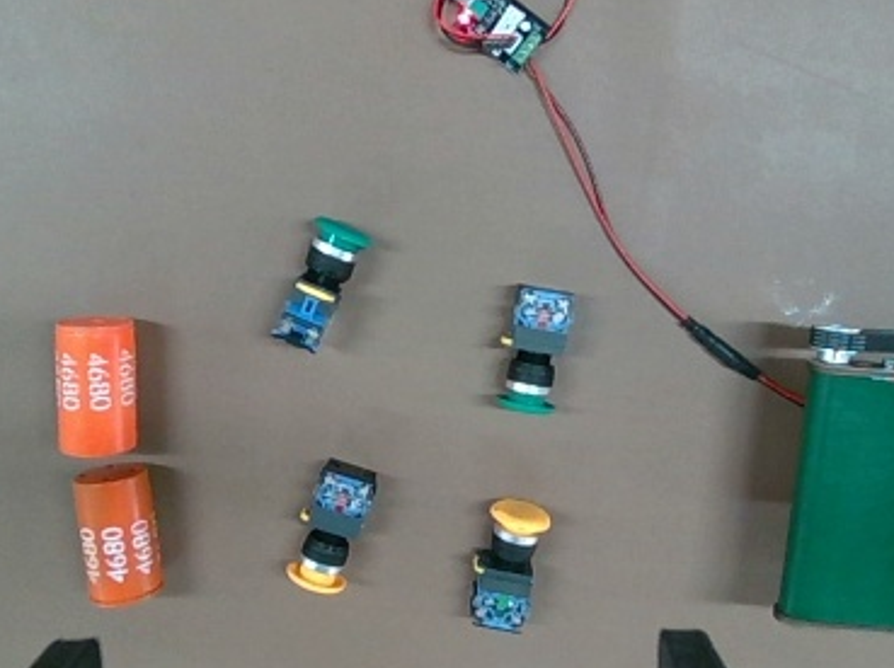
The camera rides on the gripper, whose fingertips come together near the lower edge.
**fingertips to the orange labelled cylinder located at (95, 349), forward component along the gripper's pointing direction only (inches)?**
15.7 in

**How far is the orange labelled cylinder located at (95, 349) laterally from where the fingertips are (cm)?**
20.0 cm left

